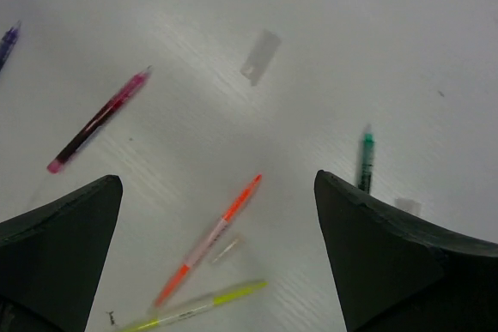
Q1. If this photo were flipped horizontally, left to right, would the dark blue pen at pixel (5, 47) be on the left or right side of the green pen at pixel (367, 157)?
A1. Right

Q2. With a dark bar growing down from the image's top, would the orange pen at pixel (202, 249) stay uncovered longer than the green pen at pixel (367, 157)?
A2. Yes

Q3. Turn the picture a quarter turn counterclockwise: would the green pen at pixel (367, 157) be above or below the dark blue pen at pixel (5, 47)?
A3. Above

